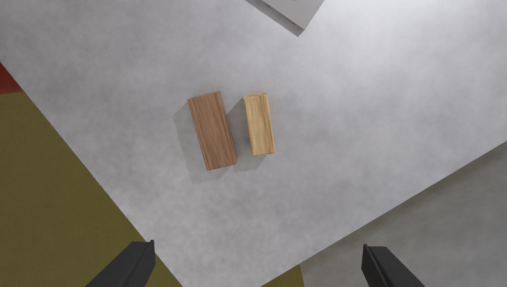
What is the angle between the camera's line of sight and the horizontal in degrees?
About 77°
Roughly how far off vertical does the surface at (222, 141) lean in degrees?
About 90°
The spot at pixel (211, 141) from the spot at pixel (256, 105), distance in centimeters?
About 6 centimetres
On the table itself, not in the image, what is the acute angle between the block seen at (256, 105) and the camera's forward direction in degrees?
About 10°
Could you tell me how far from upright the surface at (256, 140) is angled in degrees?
About 90°
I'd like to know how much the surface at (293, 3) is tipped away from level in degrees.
About 0°
